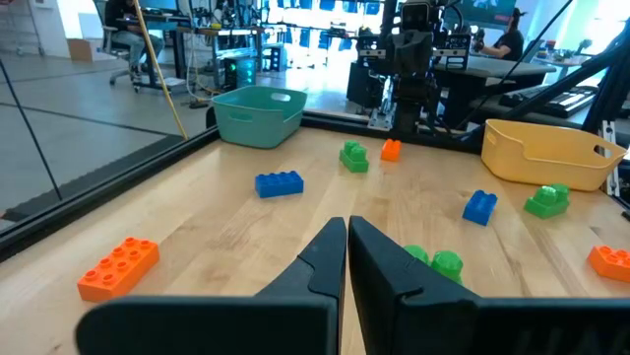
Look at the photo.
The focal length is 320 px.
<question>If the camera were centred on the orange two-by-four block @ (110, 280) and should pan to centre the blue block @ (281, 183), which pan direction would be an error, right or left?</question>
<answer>left</answer>
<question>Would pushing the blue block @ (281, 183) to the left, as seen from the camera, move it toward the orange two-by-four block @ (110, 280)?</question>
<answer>yes</answer>
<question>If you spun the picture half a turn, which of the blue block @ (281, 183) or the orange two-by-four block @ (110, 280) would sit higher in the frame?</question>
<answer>the orange two-by-four block</answer>
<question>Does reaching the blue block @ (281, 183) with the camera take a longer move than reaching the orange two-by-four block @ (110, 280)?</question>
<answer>yes</answer>
